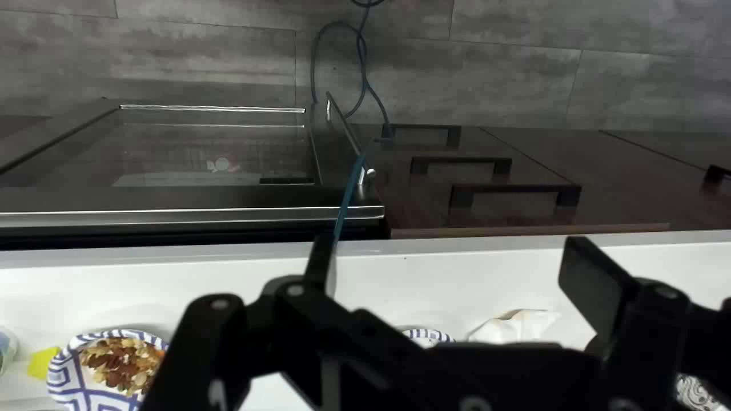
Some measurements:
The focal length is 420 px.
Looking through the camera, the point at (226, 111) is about 1106 millimetres away.
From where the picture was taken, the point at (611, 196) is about 772 millimetres away.
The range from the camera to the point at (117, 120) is 1022 millimetres.
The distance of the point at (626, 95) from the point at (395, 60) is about 852 millimetres.
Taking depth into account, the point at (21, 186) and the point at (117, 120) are 491 millimetres apart.
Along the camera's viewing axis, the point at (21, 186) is 585 millimetres out.
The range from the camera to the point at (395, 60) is 1298 millimetres.
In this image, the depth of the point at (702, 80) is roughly 1510 millimetres.
